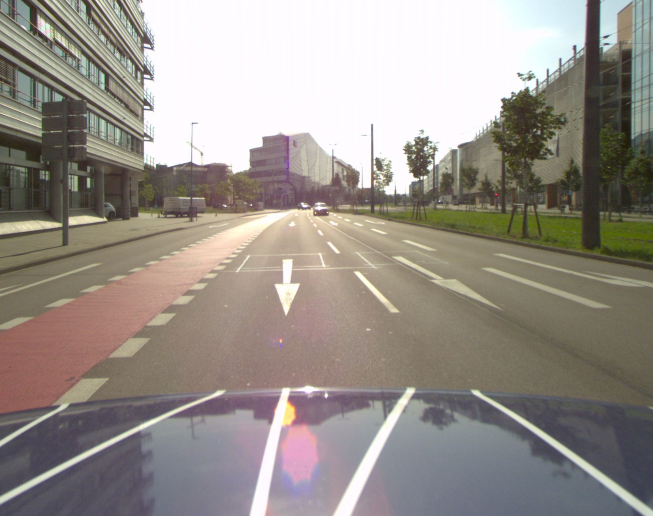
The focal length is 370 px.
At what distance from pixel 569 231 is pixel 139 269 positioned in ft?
67.6

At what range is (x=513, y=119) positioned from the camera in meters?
13.6

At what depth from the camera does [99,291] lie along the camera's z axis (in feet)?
23.3

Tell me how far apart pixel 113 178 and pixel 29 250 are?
84.5 feet

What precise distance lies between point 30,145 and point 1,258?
8.38 m

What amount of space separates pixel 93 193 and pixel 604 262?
2753 centimetres

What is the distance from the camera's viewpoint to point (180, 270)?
9192 mm

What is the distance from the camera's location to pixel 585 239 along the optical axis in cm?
1075

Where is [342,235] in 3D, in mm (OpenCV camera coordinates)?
(629, -1104, 17591)

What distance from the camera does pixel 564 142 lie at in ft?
209

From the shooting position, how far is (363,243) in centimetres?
1442

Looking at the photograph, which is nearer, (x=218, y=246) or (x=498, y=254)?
(x=498, y=254)

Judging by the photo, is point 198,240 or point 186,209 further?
point 186,209

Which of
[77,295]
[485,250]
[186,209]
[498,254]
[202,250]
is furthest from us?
[186,209]

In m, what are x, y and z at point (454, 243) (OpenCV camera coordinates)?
(4.58, -0.63, 14.18)

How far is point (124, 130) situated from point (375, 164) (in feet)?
75.9

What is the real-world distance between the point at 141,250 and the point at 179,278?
5.62m

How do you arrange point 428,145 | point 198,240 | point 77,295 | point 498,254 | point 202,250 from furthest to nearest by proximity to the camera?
point 428,145 → point 198,240 → point 202,250 → point 498,254 → point 77,295

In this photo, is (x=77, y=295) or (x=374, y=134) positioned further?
(x=374, y=134)

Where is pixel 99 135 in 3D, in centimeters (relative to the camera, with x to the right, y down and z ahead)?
(-1496, -793, 2188)

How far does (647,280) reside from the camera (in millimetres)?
7895

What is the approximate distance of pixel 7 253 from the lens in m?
10.9

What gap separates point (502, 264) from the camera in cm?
982
